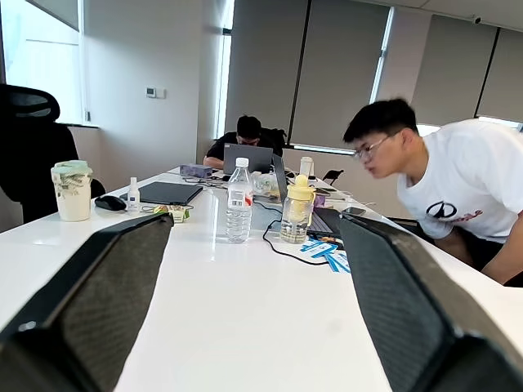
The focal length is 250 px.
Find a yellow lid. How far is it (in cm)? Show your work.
Pixel: (301, 193)
Opposite edges: (288, 187), (314, 187)
Size in the image = 314 − 288 = 26 px
Physical size ≈ 7.3 cm
Distance = focal length × physical size ÷ size in the image = 250 × 7.3 ÷ 26 = 70.2 cm
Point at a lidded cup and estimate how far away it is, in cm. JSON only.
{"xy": [73, 189], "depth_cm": 65.5}
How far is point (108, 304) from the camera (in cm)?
6.1
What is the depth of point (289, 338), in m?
0.361
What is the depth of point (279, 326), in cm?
38.4
